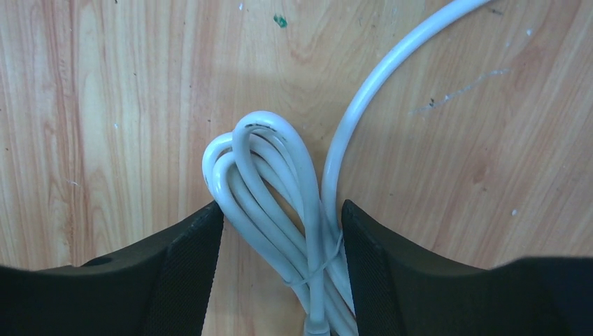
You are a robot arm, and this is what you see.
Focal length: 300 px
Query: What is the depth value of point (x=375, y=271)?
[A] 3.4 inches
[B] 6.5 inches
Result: A
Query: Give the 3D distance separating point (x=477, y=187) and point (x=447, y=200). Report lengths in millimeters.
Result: 15 millimeters
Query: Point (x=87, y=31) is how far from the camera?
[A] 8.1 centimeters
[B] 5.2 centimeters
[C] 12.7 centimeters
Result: C
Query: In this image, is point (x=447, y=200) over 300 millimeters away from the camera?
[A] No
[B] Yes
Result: A
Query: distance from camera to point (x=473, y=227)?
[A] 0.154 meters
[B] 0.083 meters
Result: A
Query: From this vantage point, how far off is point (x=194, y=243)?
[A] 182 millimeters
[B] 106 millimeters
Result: B
